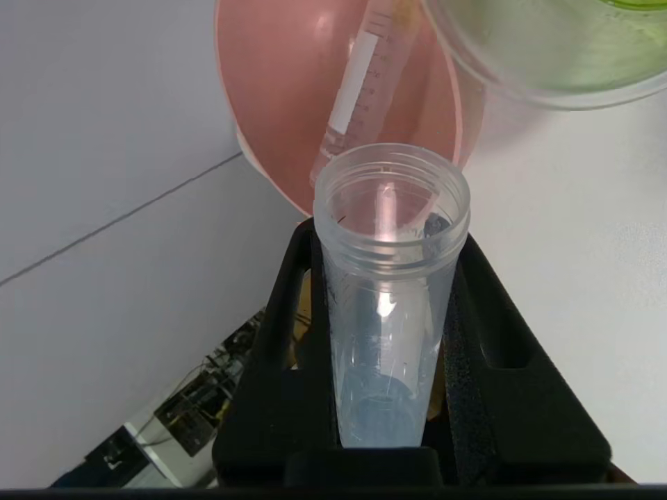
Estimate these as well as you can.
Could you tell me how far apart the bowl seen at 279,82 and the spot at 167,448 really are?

85.8 in

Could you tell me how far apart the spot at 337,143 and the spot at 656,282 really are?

7.4 in

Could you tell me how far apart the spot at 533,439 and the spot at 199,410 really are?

92.0 in

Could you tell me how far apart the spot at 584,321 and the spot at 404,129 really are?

6.4 in

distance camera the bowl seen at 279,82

10.5 in

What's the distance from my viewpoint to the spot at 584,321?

10.8 in

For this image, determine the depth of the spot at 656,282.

9.1 in

